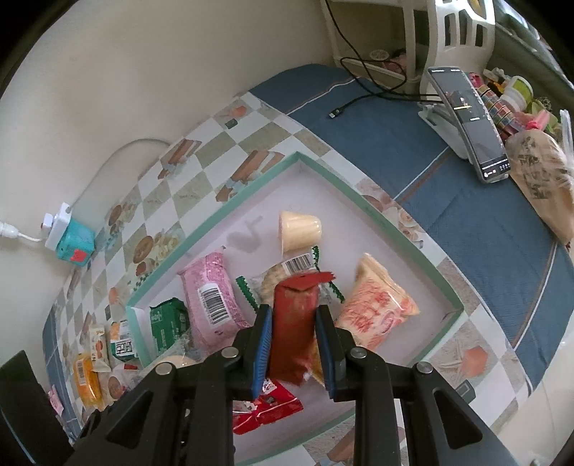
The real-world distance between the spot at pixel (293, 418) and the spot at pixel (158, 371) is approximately 0.152 m.
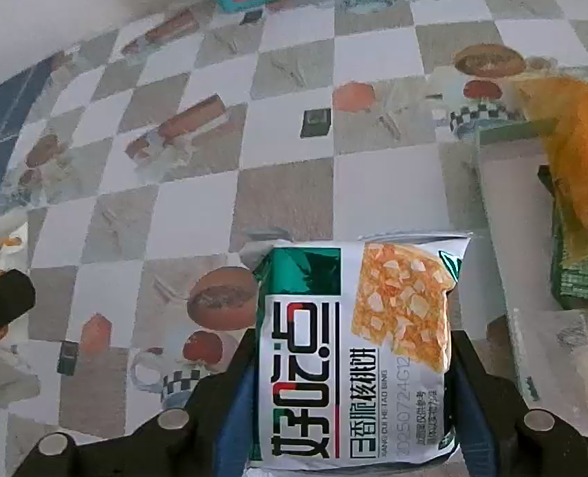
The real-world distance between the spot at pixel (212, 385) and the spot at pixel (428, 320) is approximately 0.052 m.
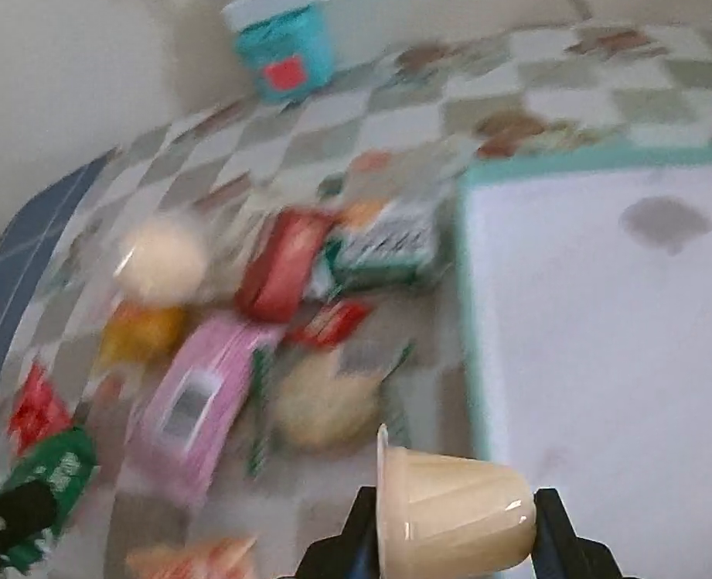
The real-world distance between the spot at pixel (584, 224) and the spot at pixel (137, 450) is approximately 0.259 m.
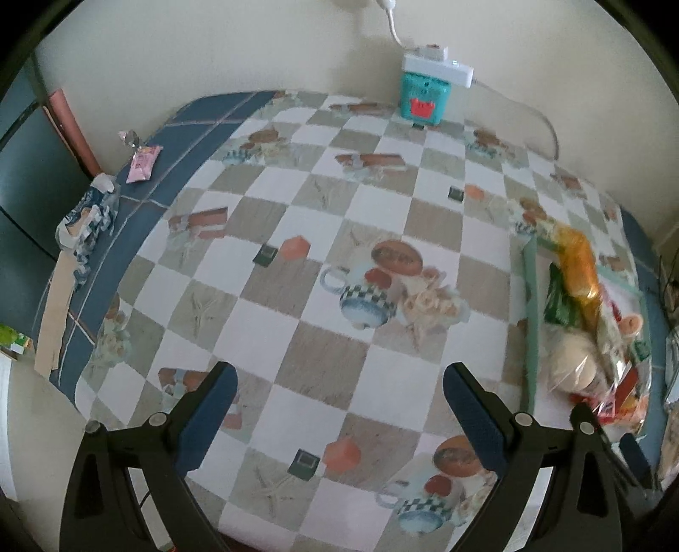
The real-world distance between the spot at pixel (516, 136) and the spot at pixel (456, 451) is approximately 0.533 m.
